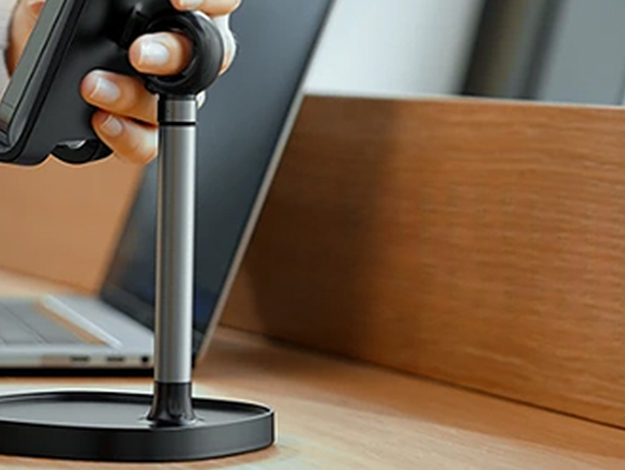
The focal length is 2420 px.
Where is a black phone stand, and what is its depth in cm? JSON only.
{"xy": [173, 326], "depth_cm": 78.6}
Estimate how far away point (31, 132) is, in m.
0.79
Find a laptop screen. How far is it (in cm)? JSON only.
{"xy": [261, 75], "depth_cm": 104.7}
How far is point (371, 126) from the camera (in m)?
1.03
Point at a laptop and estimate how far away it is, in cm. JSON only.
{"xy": [230, 172], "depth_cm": 103.3}
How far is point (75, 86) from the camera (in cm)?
79.4
